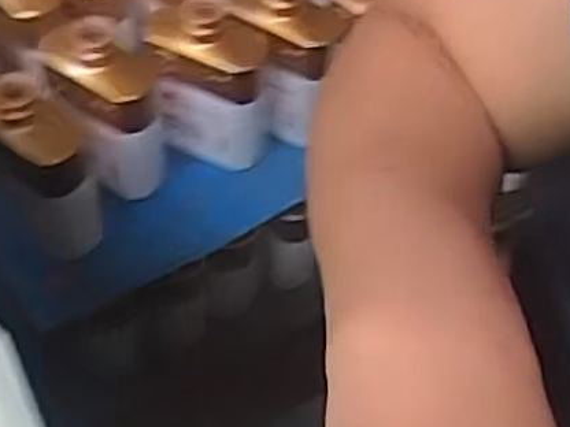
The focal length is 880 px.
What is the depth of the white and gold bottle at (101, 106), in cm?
78.5
